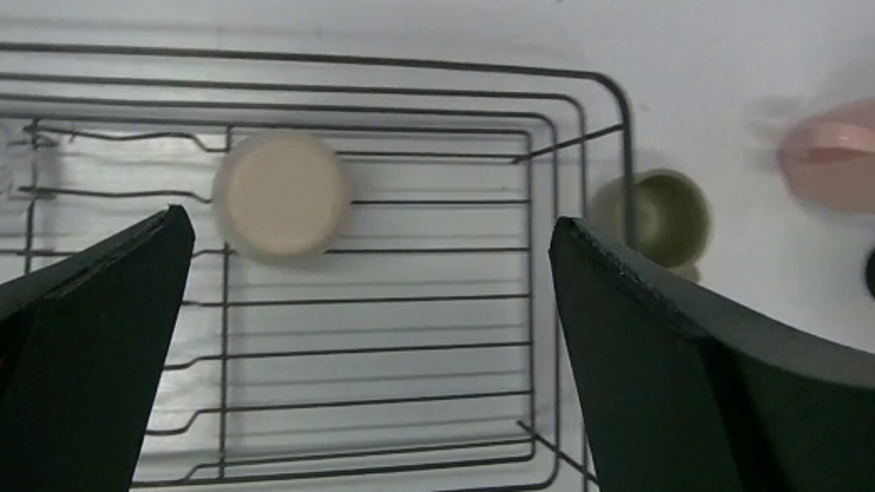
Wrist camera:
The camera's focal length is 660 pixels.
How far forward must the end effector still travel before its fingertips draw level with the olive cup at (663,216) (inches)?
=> ~6.7 in.
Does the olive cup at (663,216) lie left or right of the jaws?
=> Right.
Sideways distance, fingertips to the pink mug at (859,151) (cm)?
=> 29.0 cm to the right.
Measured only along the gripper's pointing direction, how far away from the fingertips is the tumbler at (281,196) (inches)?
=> ~3.4 in.
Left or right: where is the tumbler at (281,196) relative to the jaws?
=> Left.
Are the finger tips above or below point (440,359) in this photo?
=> Above.
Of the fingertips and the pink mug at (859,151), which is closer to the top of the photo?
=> The pink mug at (859,151).
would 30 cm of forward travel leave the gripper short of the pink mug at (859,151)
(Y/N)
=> N.
